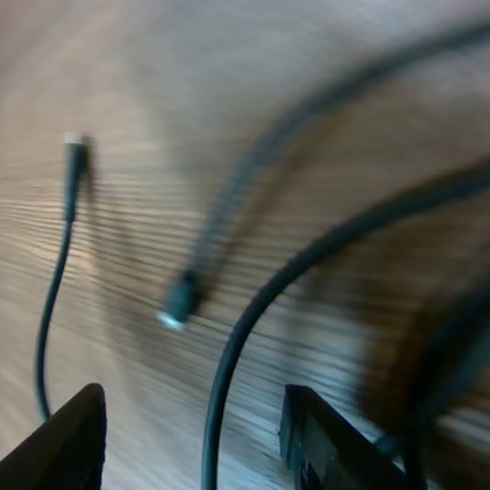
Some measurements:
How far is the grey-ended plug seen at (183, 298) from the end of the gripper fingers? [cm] 4.7 cm
